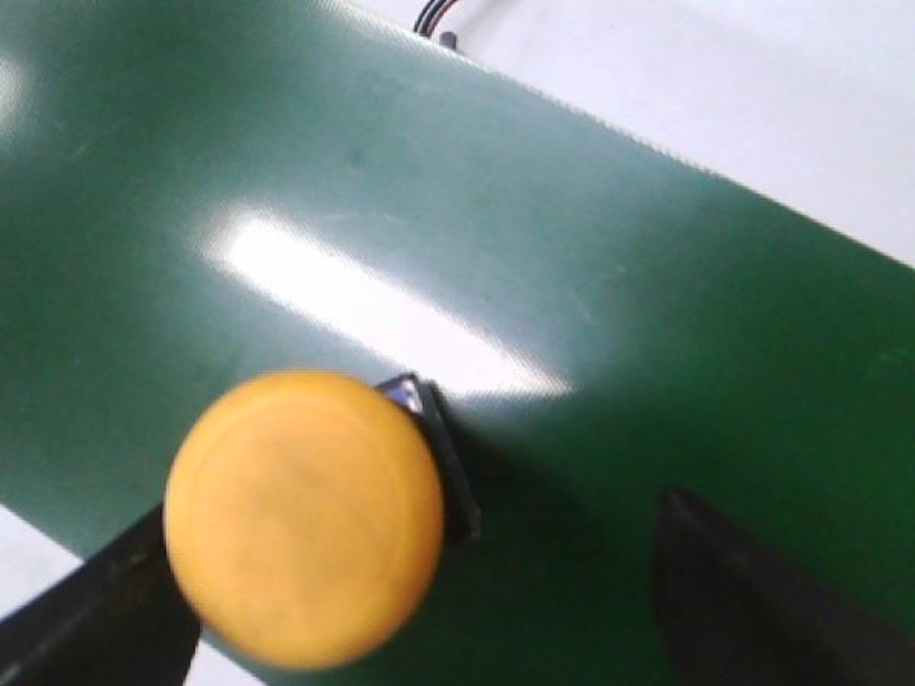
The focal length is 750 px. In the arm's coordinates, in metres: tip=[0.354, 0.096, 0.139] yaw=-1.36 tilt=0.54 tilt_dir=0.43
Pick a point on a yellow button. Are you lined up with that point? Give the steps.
Yellow button: pixel (305, 514)
Going straight down, the gripper lands at: (441, 554)
Error right in the image ≈ -0.011 m
Error up in the image ≈ 0.007 m
Image right, in the arm's axes = (cos(yaw), sin(yaw)) = (cos(-1.36), sin(-1.36)) = (0.209, -0.978)
Image up, in the arm's axes = (-sin(yaw), cos(yaw)) = (0.978, 0.209)
Move = error right × image right + error up × image up = -0.011 × (0.209, -0.978) + 0.007 × (0.978, 0.209) = (0.005, 0.012) m
New position = tip + move = (0.354, 0.096) + (0.005, 0.012) = (0.359, 0.108) m
Distance to move = √(0.005² + 0.012²) = 0.013 m
Lined up (within 0.02 m)? 0.013 < 0.02, so yes
